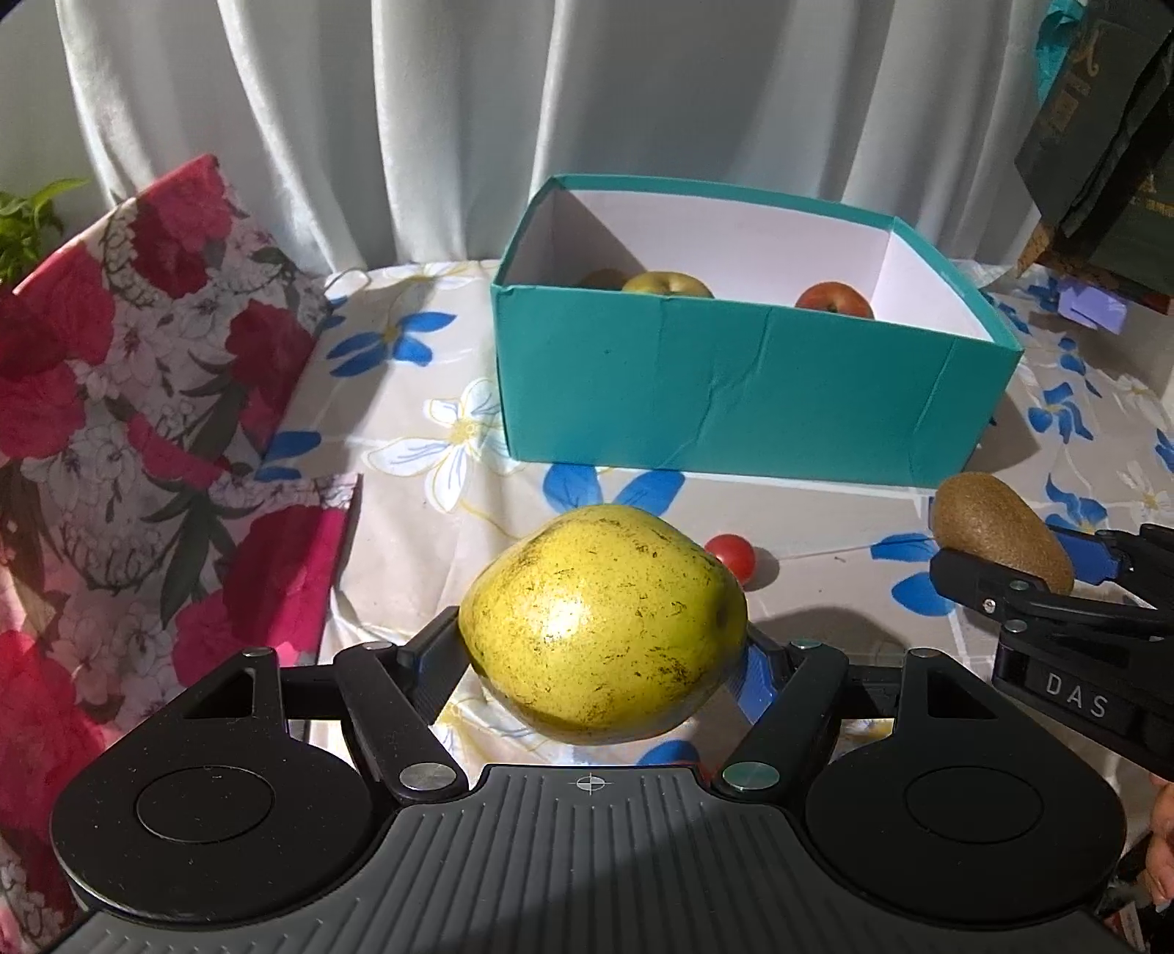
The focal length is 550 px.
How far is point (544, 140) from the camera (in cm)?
41.1
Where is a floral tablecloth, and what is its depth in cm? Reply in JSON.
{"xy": [411, 528], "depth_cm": 27.8}
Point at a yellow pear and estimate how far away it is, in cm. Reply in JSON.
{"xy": [602, 624], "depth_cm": 10.1}
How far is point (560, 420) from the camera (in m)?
0.287
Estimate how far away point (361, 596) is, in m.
0.249
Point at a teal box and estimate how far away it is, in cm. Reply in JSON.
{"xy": [734, 397], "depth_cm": 26.5}
